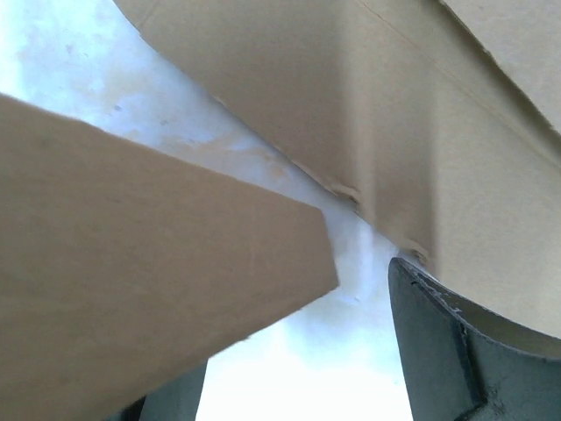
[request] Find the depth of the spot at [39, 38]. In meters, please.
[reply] approx. 0.170 m
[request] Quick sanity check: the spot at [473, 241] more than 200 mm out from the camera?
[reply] no
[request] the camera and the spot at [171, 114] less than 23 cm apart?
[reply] yes
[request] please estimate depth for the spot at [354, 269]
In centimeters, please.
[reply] approx. 15.2 cm
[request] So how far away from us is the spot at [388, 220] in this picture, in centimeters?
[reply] approx. 14.4 cm
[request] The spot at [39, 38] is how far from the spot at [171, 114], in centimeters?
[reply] approx. 6.8 cm
